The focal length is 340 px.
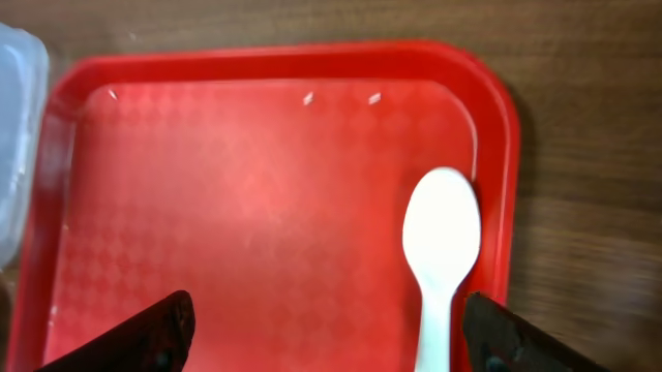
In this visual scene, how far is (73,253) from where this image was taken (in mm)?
235

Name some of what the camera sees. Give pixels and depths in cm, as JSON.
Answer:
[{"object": "white spoon", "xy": [441, 248], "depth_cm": 15.2}]

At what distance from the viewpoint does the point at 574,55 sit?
15.1 cm

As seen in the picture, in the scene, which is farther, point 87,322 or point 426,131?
point 87,322

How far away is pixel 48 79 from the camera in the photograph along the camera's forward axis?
0.26 m

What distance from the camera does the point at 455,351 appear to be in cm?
15.1

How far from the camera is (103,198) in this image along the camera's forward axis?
0.23 m

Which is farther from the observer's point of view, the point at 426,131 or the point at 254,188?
the point at 254,188

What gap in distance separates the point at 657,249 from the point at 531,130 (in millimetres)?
68

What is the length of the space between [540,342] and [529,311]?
10.0cm

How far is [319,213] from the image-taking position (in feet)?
0.59

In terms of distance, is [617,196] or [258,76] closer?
[617,196]

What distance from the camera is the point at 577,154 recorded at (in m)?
0.15

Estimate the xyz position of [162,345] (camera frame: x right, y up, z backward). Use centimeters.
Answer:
(-3.8, -3.8, -7.8)

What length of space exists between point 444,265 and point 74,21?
0.32 metres

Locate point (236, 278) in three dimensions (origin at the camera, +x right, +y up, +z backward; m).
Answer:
(-0.052, -0.054, -0.193)

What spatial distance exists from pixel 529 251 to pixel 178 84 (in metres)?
0.22

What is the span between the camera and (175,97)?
8.57 inches
